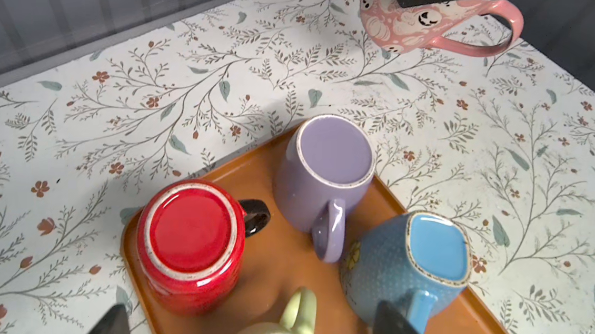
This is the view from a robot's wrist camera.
Which sideways error, left or right from the camera's view, does the gripper have when the pink ghost-patterned mug @ (417, 23) is the reference?
(A) left
(B) right
A
Going to the pink ghost-patterned mug @ (417, 23) and then back again, does the gripper move leftward first, in the camera's view?
(A) no
(B) yes
A
